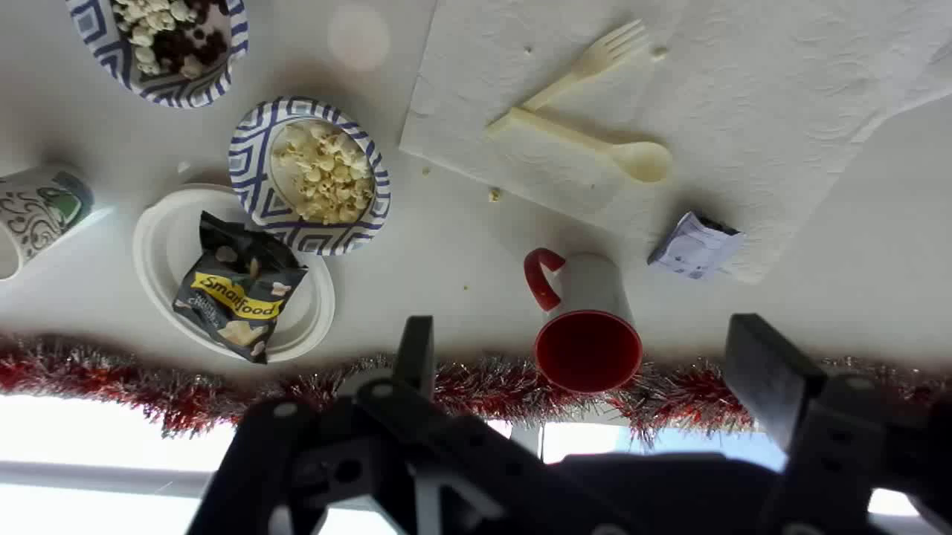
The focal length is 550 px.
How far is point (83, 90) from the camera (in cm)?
52.4
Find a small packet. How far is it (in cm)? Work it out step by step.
Position in the image: (692, 249)
Edges: (665, 235), (726, 262)
Apparent span = √((726 - 665)² + (262 - 235)²) = 67 px
Physical span ≈ 6.1 cm
Depth = focal length × physical span / apparent span = 550 × 6.1 / 67 = 50.1 cm
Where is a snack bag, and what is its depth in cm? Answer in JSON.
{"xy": [235, 290], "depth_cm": 55.7}
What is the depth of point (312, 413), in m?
0.110
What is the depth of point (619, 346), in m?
0.469
